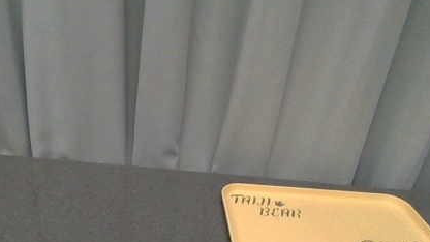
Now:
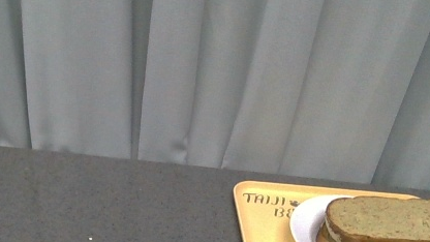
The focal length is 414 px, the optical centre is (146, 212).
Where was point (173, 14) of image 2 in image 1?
[162, 30]
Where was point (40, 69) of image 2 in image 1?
[40, 82]
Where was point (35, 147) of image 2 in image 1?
[35, 155]
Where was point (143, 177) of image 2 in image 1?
[137, 181]
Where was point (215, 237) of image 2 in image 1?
[205, 234]
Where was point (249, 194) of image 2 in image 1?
[237, 196]
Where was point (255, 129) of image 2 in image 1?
[242, 135]
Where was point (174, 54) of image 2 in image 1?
[164, 66]
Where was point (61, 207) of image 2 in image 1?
[61, 209]
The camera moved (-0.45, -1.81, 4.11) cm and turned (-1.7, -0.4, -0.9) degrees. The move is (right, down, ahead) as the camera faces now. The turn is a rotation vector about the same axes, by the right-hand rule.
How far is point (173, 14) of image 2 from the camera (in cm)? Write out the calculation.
Same point in image 1: (162, 30)
Lens distortion: small
With the camera's turn undone = (162, 30) rotated by (1.7, 0.4, 0.9) degrees = (168, 15)
Shift in x = 168 - 173 = -5 px, too small to triangulate
Estimated depth ≈ 55.9 cm
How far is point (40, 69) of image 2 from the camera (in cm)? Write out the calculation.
Same point in image 1: (40, 82)
Lens distortion: small
With the camera's turn undone = (40, 82) rotated by (1.7, 0.4, 0.9) degrees = (44, 67)
Shift in x = 44 - 40 = 4 px, too small to triangulate
Estimated depth ≈ 63.2 cm
